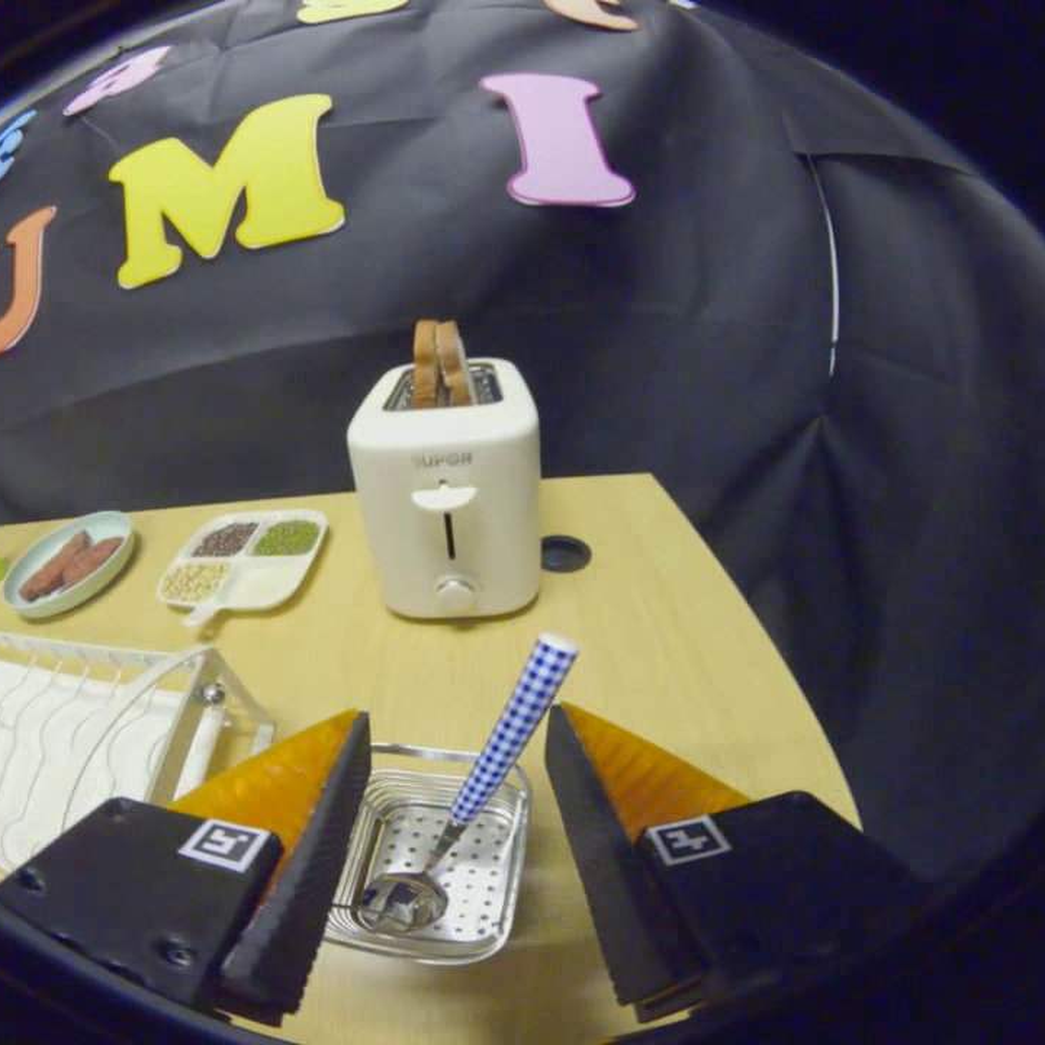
Jaw opening for the white toaster?
1: 56 millimetres
2: 111 millimetres
-> 2
